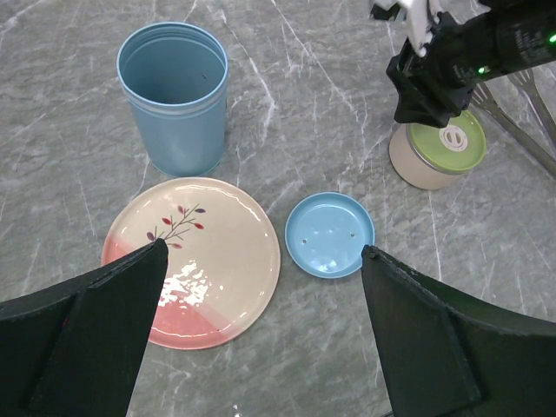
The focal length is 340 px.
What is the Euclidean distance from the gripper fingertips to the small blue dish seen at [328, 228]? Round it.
roughly 31 centimetres
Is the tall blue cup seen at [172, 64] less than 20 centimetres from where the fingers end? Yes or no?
no
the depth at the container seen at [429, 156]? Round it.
roughly 45 centimetres
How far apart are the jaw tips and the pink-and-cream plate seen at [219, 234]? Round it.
roughly 29 centimetres
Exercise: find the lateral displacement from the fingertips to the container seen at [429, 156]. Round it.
right 21 centimetres
